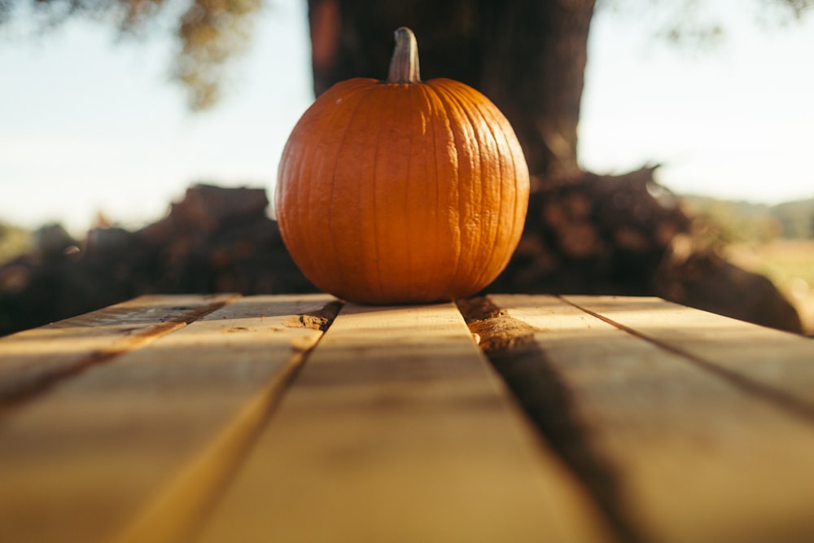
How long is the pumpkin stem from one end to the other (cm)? 5.6 centimeters
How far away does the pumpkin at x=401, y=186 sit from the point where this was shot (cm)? 75.1 centimeters
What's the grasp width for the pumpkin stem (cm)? 2.7 centimeters
